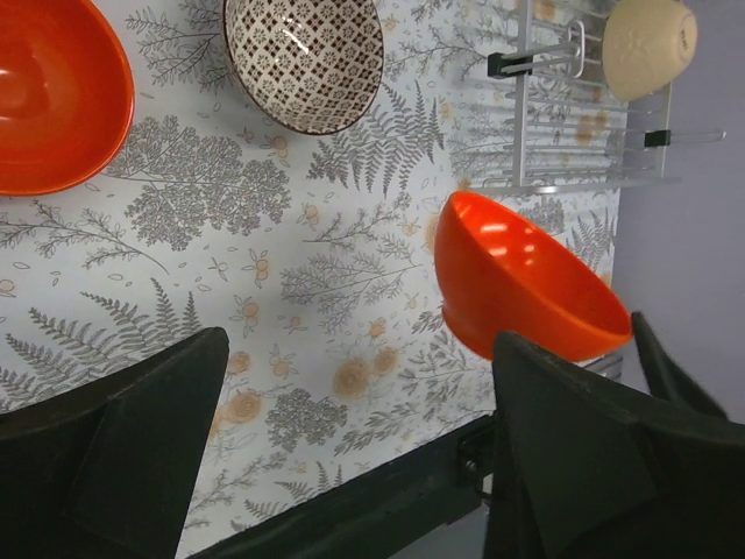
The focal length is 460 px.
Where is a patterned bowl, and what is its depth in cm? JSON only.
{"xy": [303, 58], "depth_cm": 34.0}
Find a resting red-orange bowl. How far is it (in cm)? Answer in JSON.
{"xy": [48, 94], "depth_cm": 24.6}
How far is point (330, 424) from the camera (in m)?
0.43
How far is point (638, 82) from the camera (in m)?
0.50
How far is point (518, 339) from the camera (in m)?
0.13
